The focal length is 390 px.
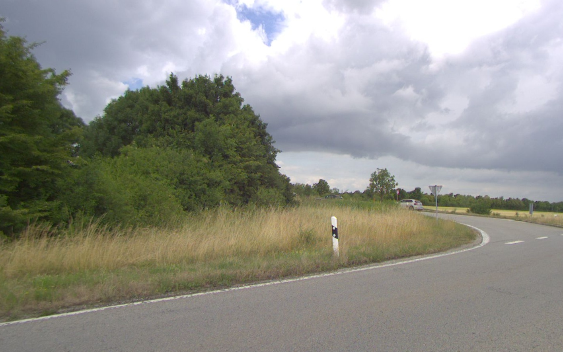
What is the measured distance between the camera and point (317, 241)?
11794mm

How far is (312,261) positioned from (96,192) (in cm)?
744

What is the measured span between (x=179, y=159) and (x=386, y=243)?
12.8 meters

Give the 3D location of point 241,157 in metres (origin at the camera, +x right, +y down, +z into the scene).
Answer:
(-2.59, -1.10, 25.53)

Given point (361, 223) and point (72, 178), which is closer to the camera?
point (72, 178)

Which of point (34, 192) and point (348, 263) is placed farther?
point (34, 192)

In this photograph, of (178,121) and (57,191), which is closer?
(57,191)

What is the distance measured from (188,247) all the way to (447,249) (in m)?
7.22

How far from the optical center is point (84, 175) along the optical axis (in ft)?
40.1

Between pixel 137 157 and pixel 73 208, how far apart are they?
777 centimetres

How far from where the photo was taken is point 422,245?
1124cm

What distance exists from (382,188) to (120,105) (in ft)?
156

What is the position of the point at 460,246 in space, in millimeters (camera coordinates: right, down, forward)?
(5486, 2074, 11816)

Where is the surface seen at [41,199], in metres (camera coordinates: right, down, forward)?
(-6.76, 0.65, 11.16)

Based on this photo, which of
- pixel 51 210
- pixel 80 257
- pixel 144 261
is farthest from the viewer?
pixel 51 210

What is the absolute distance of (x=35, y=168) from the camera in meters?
11.9

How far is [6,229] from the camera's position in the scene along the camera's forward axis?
34.2 ft

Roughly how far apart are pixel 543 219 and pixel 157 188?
24268mm

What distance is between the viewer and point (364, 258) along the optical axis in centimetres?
915

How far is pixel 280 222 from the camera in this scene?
10866 millimetres

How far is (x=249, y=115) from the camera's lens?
29825 millimetres

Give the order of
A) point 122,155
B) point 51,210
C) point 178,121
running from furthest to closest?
point 178,121
point 122,155
point 51,210

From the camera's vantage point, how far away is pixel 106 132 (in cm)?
3041
